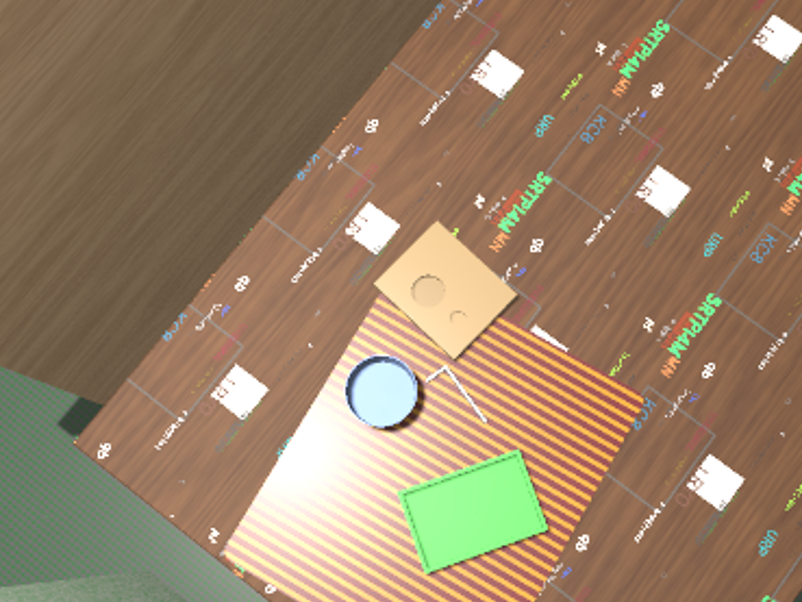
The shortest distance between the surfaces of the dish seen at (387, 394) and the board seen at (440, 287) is 4.4 cm.
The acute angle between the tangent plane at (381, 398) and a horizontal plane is 0 degrees.
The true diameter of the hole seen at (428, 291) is 3.7 cm.
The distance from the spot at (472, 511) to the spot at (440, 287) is 25.0 cm.
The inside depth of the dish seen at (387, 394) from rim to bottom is 2.4 cm.
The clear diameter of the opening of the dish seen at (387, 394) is 7.5 cm.
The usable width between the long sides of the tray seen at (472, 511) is 8.3 cm.
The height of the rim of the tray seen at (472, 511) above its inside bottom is 0.9 cm.
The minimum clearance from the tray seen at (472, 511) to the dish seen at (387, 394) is 6.9 cm.
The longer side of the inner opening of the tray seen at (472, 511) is 13.0 cm.
